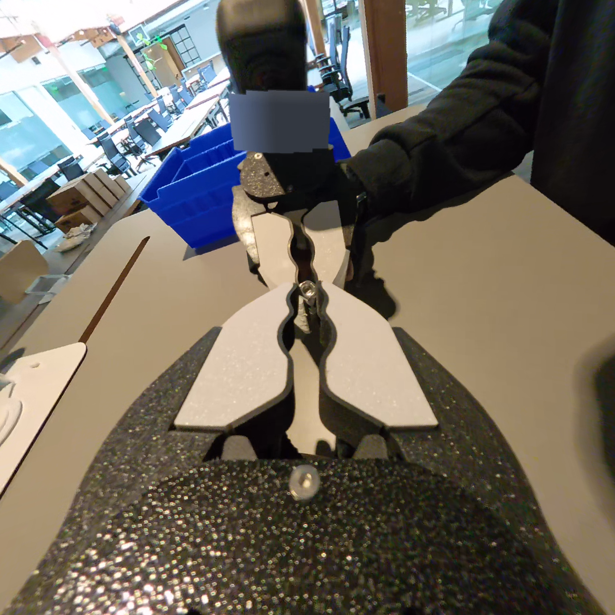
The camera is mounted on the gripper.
Question: Report the depth value at pixel column 473, row 78.
Options: 276 millimeters | 128 millimeters
Answer: 276 millimeters

Question: Which is closer to where the photo was taken from, pixel column 308, row 241 or pixel column 252, row 360?
Options: pixel column 308, row 241 | pixel column 252, row 360
Answer: pixel column 252, row 360

Question: Distance to pixel column 416, row 17 exceeds distance to pixel column 258, row 229 by how much?
Options: 5297 millimeters | 9335 millimeters | 1705 millimeters | 3005 millimeters
Answer: 3005 millimeters

Question: Is pixel column 582, row 342 set back farther from the camera than pixel column 487, row 116?
Options: No | Yes
Answer: No

